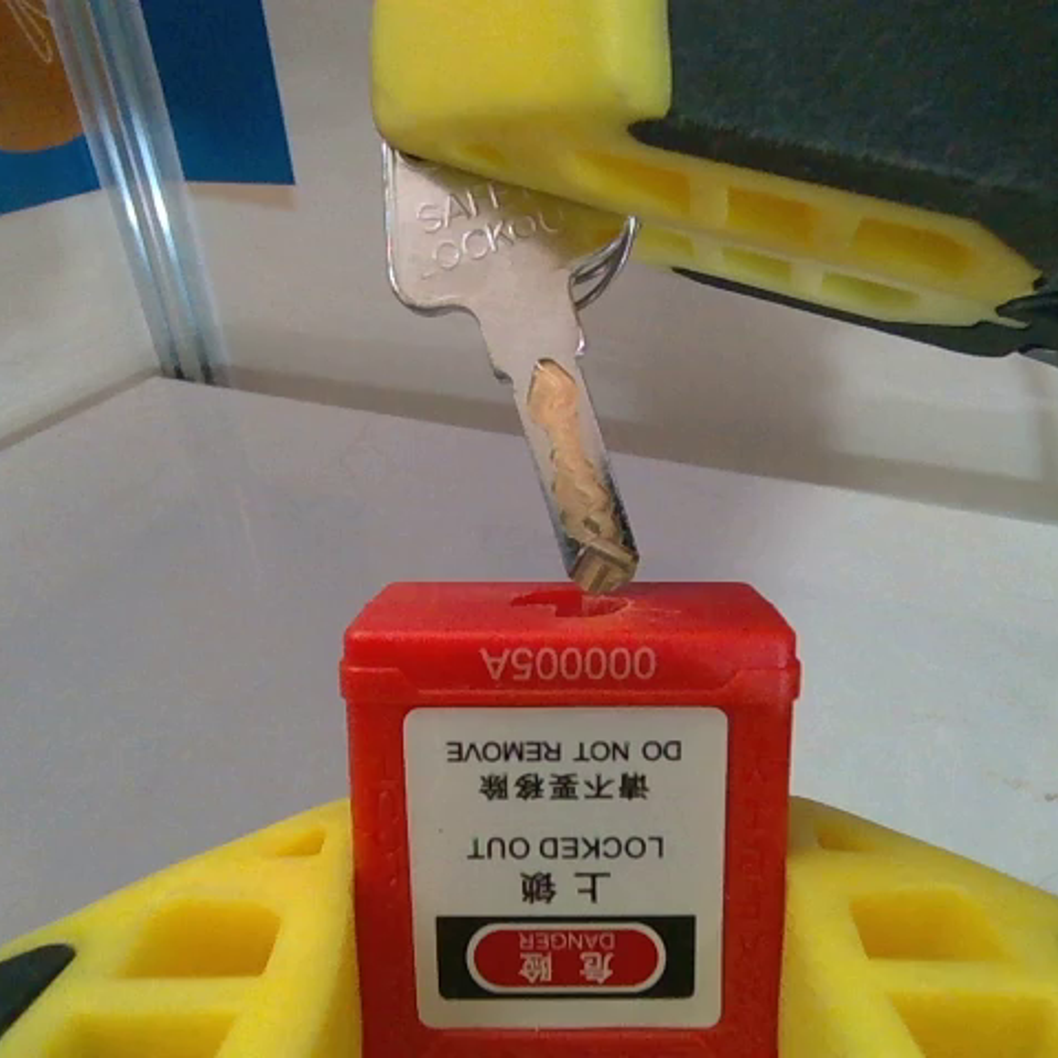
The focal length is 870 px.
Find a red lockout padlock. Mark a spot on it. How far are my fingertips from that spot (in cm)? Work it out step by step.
Where the fingertips would meet: pixel (573, 850), depth ≈ 9.4 cm
Red lockout padlock: pixel (569, 754), depth ≈ 7.1 cm
Ahead = object depth - fingertip depth = 7.1 - 9.4 = -2.3 cm
Right of the fingertips ≈ -0.1 cm
Down from the fingertips ≈ -1.6 cm
Distance = √(ahead² + right² + down²) = √((-2.3)² + (-0.1)² + (-1.6)²) = 2.8 cm
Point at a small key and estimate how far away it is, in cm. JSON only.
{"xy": [481, 247], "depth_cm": 8.4}
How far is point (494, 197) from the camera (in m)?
0.08
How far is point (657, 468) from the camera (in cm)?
48.8
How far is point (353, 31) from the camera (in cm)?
52.0
